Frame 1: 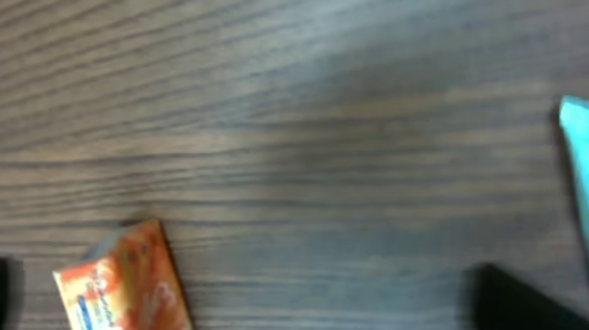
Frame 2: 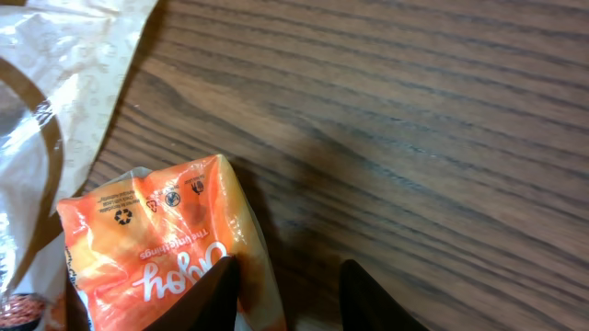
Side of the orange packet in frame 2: left.
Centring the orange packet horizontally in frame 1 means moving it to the right.
